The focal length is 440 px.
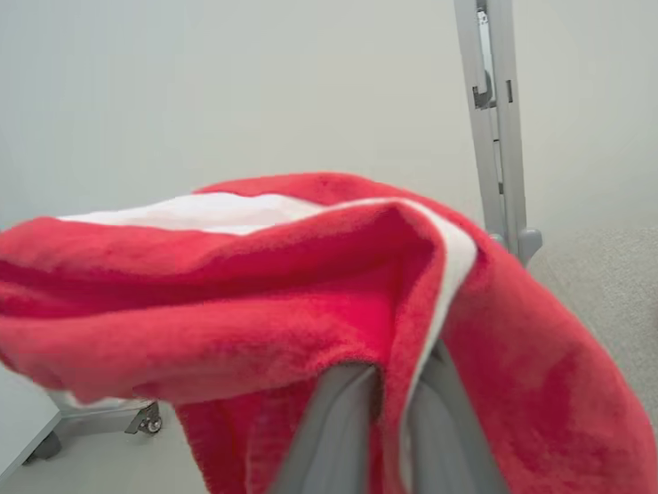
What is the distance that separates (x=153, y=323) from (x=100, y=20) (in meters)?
0.80

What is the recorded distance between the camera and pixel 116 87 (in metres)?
0.78

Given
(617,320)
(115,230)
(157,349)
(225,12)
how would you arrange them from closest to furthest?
(157,349) → (115,230) → (617,320) → (225,12)

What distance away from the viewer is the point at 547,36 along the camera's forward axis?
647 millimetres

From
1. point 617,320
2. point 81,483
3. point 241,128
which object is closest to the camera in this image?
point 617,320

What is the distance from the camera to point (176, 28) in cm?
72.7

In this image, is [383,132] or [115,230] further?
[383,132]

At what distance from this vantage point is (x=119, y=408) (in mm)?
927

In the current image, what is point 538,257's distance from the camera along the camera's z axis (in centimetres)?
51.2

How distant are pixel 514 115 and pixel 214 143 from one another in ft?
1.70

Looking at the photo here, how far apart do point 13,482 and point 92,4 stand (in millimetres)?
931

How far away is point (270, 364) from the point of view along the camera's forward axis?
0.10 metres

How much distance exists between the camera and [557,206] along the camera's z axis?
748mm

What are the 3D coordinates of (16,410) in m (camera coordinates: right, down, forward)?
(-0.591, 0.311, 0.860)

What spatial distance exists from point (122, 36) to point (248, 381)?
0.81 m

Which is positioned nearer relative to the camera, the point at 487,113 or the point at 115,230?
the point at 115,230

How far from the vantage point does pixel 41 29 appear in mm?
757

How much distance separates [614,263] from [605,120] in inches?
15.53

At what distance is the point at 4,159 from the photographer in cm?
86.8

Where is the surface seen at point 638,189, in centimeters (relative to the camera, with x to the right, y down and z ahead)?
(54.2, -10.2, 71.1)

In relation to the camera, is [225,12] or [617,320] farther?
[225,12]

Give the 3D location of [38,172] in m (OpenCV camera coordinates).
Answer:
(-0.544, -0.140, 0.869)

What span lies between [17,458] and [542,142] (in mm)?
1111
